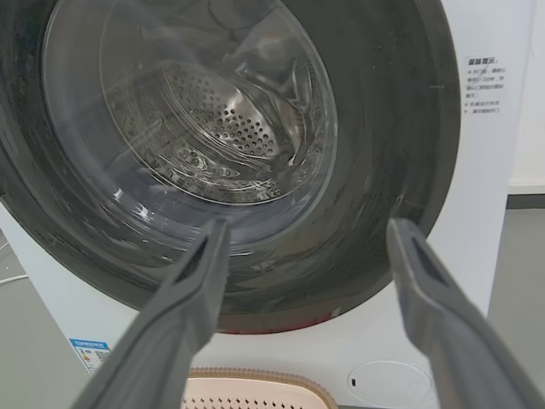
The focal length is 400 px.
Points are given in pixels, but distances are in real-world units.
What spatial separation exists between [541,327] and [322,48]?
2.262ft

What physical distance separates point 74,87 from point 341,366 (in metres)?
0.482

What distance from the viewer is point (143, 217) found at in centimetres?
49.0

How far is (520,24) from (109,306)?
592 millimetres

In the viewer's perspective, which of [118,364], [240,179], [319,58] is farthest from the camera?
[240,179]

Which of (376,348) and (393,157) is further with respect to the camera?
(376,348)

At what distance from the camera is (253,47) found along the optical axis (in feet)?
1.258

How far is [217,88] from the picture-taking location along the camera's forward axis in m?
0.428

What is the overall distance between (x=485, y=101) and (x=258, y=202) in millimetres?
259

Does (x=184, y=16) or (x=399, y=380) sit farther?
(x=399, y=380)

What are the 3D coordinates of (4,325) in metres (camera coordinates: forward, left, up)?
(0.987, 0.648, -0.292)

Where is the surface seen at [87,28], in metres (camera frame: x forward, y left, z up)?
(0.400, 0.181, 0.172)

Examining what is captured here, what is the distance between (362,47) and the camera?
0.296 m

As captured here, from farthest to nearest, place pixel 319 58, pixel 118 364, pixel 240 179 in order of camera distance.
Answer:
pixel 240 179, pixel 319 58, pixel 118 364

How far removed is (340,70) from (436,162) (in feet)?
0.353

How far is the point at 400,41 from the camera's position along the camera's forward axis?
27.8cm

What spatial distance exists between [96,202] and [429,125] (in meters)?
0.377

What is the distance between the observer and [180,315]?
85 mm

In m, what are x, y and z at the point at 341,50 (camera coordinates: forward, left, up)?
(0.308, -0.053, 0.120)

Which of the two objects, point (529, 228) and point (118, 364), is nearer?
point (118, 364)

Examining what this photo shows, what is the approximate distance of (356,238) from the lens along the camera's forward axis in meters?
0.387

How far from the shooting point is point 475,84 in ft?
1.049

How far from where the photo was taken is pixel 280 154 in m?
0.444
